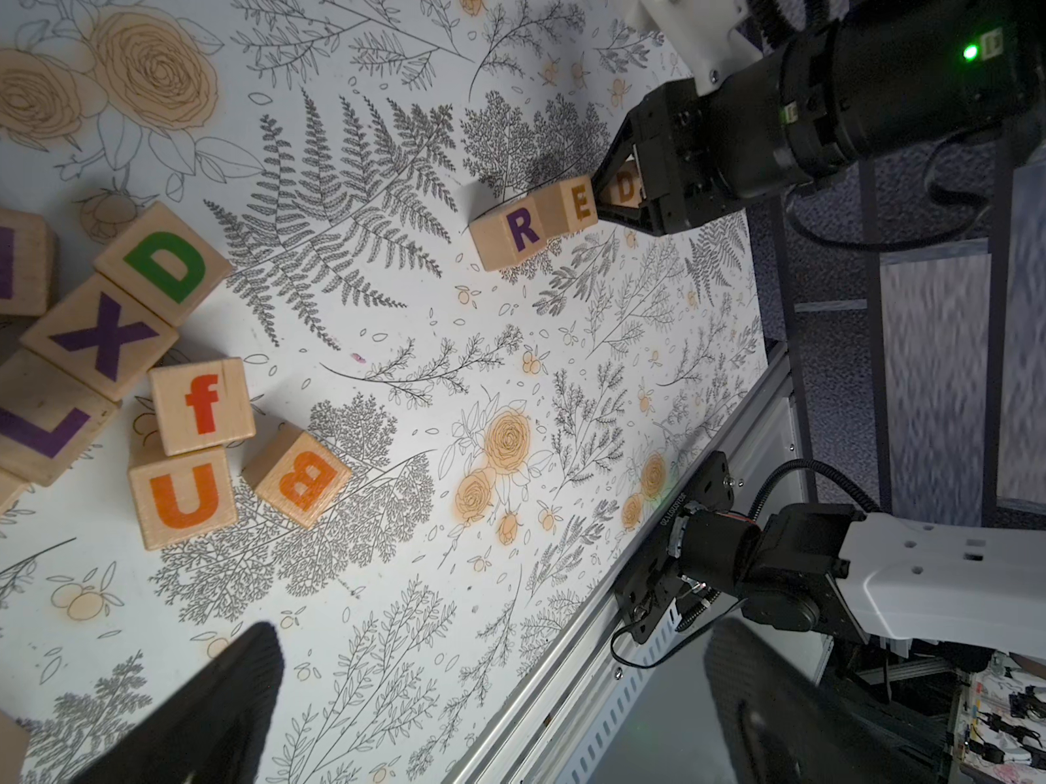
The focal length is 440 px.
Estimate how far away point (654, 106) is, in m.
0.223
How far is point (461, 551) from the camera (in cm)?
27.7
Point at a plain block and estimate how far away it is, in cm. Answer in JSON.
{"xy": [101, 336], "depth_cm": 14.4}
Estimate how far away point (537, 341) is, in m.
0.306
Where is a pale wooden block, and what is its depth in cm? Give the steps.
Location: (158, 259)
Edge pixels: (135, 296), (193, 232)
Size in the image = sqrt((193 - 135)**2 + (296 - 232)**2) = 86 px
Actual size ~ 2.8 cm
Depth = focal length * actual size / size in the image = 440 * 2.8 / 86 = 14.3 cm
